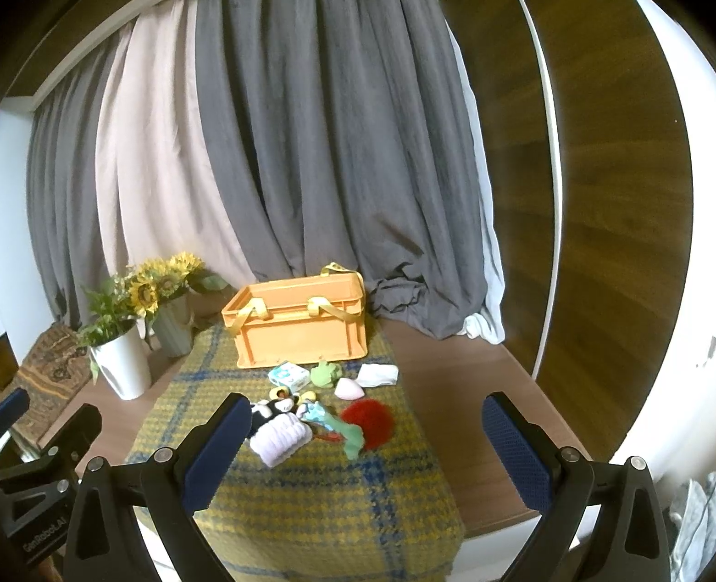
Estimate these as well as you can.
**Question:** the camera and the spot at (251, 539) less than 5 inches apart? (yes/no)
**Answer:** No

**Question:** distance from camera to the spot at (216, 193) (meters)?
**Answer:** About 0.735 meters

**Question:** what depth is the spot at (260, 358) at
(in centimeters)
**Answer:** About 57.9 centimeters

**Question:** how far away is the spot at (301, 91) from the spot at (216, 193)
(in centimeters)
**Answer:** About 38.3 centimeters

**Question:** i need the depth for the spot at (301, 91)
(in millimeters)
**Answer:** About 564 millimeters

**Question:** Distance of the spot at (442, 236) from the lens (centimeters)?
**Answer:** About 56.1 centimeters

